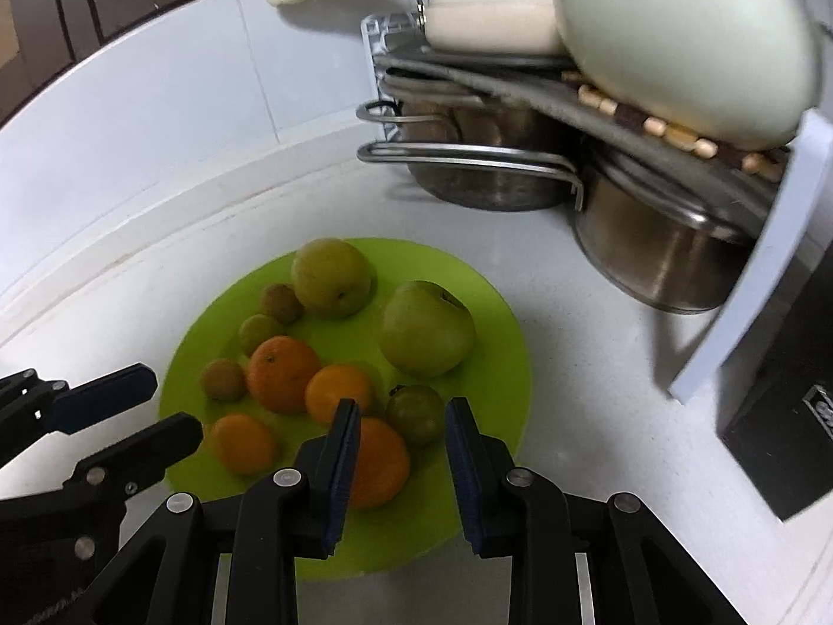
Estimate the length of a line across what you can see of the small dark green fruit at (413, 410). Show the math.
Actual span ≈ 2.9 cm
Endpoints: (412, 446), (415, 384)
Apparent span = √((415 - 412)² + (446 - 384)²) = 62 px
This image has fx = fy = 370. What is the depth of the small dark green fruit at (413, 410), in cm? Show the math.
Distance = focal length × actual span / apparent span = 370 × 2.9 / 62 = 17.3 cm
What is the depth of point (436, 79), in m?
0.236
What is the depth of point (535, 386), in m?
0.191
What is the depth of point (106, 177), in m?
0.297
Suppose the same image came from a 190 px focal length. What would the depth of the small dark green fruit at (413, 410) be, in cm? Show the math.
Distance = focal length × actual span / apparent span = 190 × 2.9 / 62 = 8.9 cm
